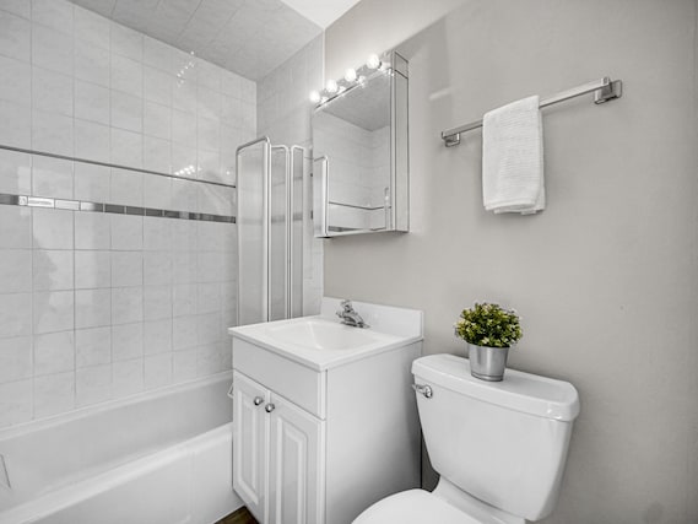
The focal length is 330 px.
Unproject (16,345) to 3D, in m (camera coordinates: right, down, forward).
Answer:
(-1.66, 0.42, 1.55)

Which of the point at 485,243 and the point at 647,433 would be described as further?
the point at 485,243

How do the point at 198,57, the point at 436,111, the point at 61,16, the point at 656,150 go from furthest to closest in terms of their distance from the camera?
the point at 198,57 → the point at 61,16 → the point at 436,111 → the point at 656,150

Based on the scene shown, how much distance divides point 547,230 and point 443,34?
91 centimetres

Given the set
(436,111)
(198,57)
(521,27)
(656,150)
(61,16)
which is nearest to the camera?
(656,150)

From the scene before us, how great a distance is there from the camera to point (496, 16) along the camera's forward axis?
120 centimetres

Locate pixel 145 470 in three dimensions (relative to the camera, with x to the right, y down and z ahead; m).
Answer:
(-0.79, 0.81, 1.23)

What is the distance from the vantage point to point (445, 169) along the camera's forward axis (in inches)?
53.2

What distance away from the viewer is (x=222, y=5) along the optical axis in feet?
5.62

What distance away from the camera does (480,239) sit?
124 centimetres

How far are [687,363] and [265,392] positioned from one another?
1.28m

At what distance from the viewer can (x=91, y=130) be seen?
177 centimetres

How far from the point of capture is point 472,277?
1.26 m

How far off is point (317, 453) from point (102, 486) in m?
0.81

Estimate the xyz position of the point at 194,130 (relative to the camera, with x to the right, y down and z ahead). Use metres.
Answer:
(-1.06, -0.89, 2.18)

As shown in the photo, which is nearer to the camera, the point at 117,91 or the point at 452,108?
the point at 452,108

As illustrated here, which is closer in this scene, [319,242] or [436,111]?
[436,111]

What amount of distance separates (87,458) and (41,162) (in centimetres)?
155

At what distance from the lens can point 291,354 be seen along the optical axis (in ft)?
3.75

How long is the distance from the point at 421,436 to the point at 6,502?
1746 mm

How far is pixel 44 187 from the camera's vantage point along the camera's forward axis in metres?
1.63

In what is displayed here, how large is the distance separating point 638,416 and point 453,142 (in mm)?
1037

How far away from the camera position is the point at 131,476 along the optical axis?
1201mm
